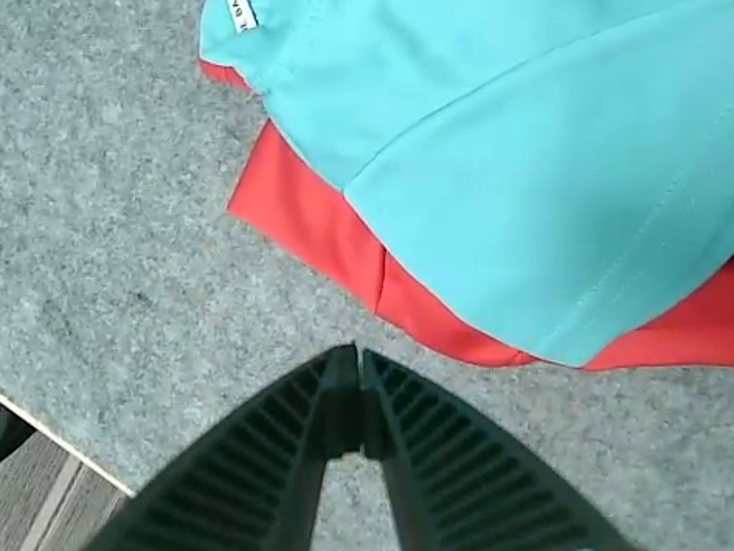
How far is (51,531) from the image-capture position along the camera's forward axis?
4.029 ft

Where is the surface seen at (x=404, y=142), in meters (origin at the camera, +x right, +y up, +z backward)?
(0.011, 0.041, -0.213)

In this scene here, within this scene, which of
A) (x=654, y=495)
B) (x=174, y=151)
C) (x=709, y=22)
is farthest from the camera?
(x=174, y=151)

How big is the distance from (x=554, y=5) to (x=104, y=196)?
20.7cm

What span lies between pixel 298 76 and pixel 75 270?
0.15m

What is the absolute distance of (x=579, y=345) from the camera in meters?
0.22

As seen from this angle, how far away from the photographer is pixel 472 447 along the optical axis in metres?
0.10

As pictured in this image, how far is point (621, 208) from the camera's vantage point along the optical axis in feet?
0.64

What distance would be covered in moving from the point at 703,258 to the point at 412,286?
0.327ft

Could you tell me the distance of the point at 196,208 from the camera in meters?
0.30

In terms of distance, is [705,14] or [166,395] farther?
[166,395]

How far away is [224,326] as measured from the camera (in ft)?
0.98

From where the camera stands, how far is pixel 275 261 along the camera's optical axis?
0.958ft

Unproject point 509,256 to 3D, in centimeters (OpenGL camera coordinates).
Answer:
(4.4, 0.6, -21.4)

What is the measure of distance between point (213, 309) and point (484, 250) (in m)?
0.13

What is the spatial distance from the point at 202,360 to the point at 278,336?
0.04m

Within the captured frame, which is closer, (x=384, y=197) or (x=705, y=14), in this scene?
(x=705, y=14)

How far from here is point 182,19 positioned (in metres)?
0.29

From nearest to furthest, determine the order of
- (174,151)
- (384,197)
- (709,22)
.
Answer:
(709,22) → (384,197) → (174,151)

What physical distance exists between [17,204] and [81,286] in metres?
0.05

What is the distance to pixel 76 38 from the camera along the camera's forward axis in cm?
30.5

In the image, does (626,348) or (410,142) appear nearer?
(410,142)

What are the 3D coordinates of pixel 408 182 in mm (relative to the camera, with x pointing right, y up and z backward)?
(13, 29, -219)
